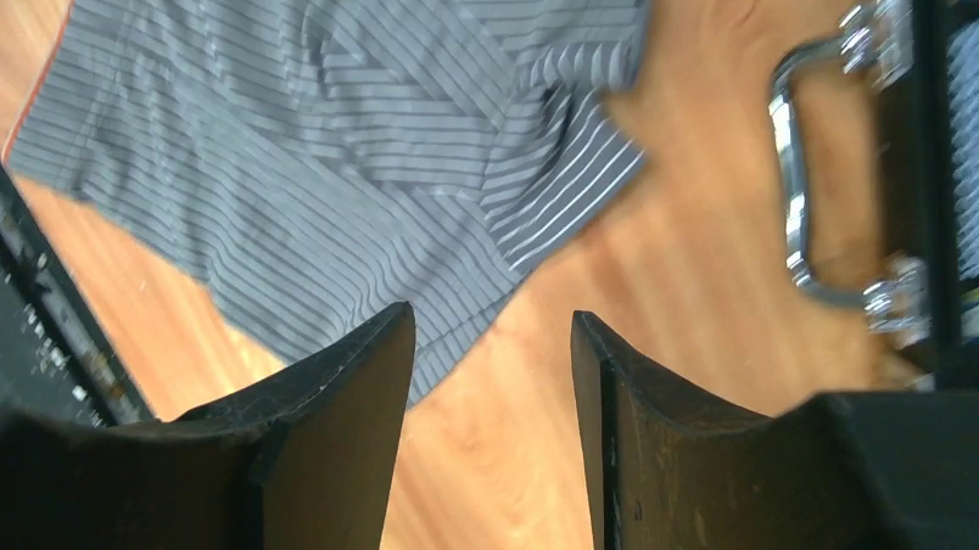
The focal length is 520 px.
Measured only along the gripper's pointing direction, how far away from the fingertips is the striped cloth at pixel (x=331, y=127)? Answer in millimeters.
118mm
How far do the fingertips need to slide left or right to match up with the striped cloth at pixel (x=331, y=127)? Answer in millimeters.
Left: 77mm
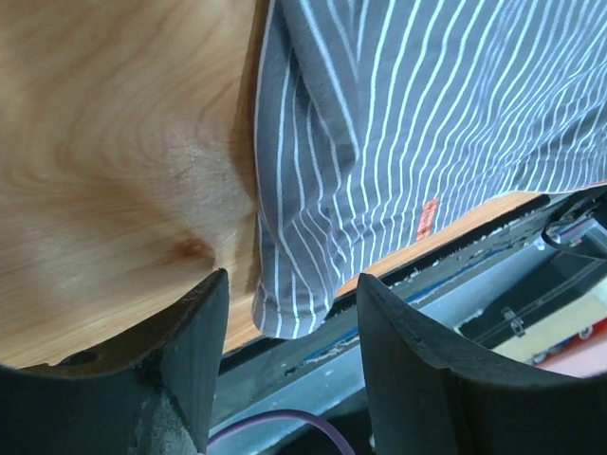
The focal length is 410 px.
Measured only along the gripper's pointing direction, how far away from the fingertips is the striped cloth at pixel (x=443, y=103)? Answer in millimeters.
37mm
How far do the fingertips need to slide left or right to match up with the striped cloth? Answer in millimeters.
Right: 50mm
